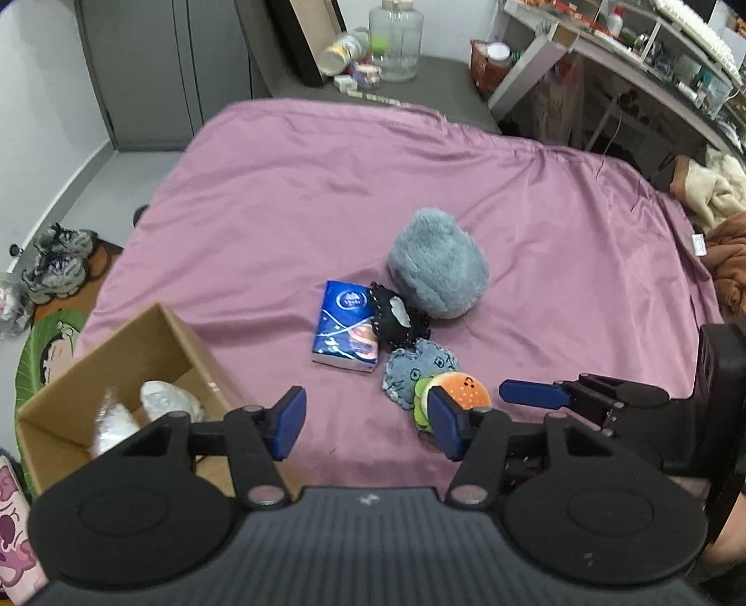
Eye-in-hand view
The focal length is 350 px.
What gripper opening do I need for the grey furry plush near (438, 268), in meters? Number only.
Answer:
0.085
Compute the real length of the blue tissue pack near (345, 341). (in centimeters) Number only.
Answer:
7.5
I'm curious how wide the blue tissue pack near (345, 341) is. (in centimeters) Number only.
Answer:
4.6
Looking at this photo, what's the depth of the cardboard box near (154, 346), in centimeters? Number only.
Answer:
22.0
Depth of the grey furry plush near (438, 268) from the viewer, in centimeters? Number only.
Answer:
26.4
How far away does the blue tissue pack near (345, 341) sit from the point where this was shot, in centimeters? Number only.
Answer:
28.0
